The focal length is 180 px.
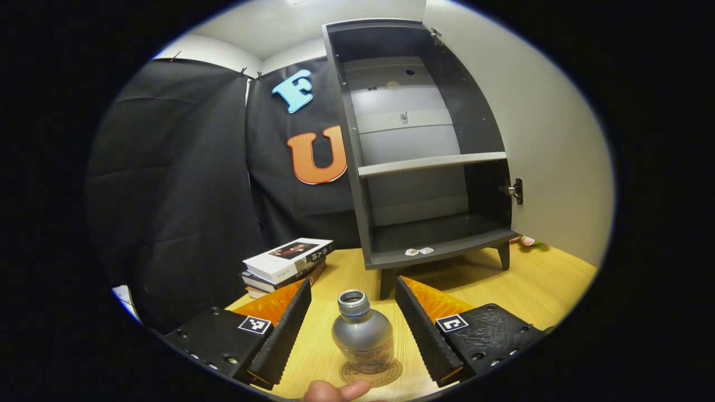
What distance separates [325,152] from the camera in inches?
29.93

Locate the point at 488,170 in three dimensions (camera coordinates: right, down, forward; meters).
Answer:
(0.348, -0.099, 0.366)

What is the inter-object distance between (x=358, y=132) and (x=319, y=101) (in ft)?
1.448

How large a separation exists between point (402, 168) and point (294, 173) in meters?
0.617

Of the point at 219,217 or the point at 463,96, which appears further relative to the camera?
the point at 219,217

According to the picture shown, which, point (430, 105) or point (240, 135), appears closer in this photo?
point (430, 105)

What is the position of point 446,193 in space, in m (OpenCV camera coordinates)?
(0.298, -0.037, 0.530)

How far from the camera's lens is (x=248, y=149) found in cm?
80.3

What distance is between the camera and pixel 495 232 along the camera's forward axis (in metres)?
0.315

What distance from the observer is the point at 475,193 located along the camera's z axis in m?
0.464

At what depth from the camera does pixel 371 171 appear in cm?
30.3

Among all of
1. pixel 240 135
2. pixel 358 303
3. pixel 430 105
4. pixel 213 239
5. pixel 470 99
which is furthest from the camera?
pixel 240 135

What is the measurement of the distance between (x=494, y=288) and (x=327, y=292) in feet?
1.404

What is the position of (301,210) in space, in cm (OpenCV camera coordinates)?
(-24.7, 3.5, 78.8)

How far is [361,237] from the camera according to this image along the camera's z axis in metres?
0.330

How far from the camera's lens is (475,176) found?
447mm

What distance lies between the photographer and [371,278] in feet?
1.553

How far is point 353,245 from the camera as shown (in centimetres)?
76.2

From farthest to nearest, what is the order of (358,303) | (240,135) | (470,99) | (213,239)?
1. (240,135)
2. (213,239)
3. (470,99)
4. (358,303)

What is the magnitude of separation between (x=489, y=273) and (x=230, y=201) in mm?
1030

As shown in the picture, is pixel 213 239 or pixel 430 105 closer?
pixel 430 105

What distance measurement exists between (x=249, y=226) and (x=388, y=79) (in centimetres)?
97.1

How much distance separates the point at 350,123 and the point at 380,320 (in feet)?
1.229
